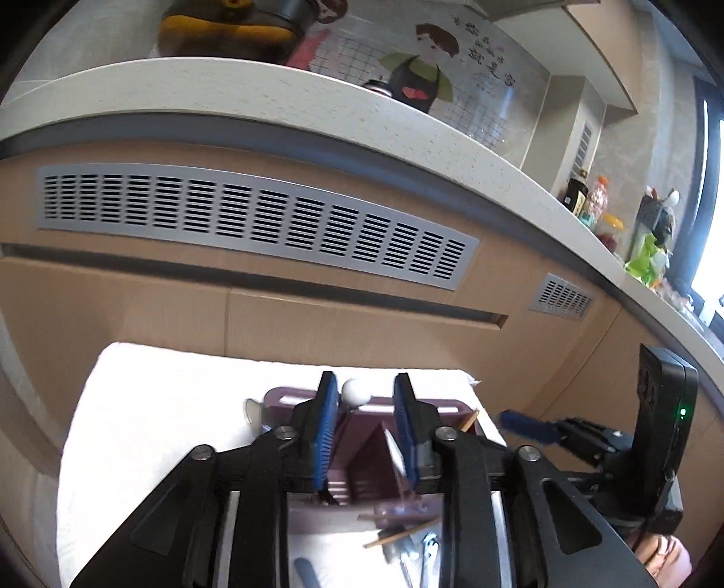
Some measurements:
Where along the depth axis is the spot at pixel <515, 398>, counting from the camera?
about 0.669 meters
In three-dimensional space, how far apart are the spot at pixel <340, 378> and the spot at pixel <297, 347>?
about 0.074 meters
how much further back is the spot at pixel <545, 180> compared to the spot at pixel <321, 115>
about 0.587 meters
